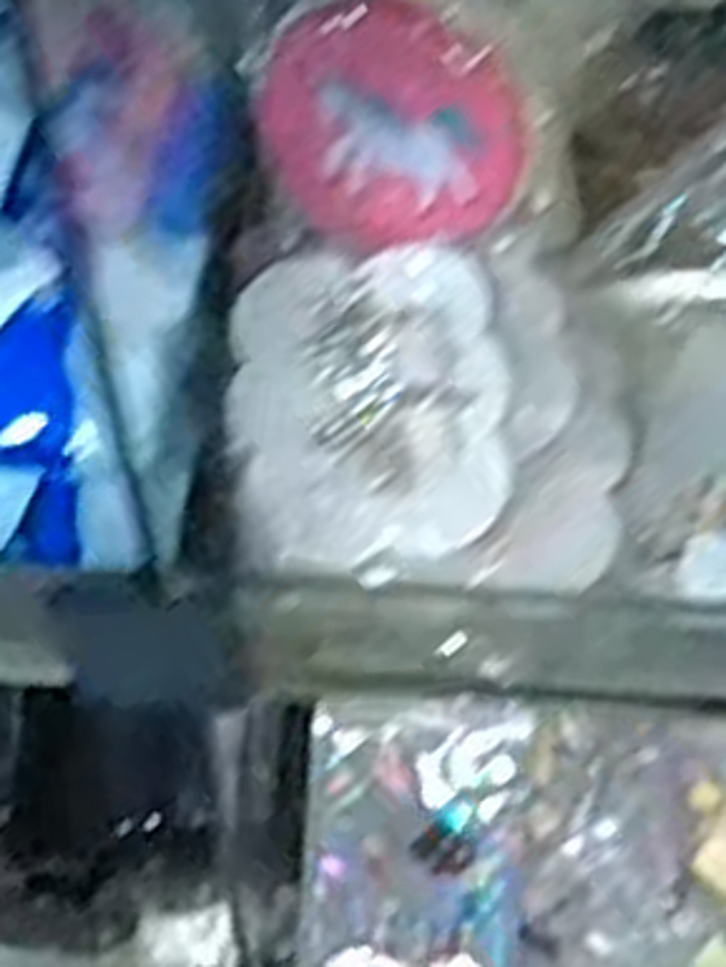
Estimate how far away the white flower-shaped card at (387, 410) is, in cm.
45.7
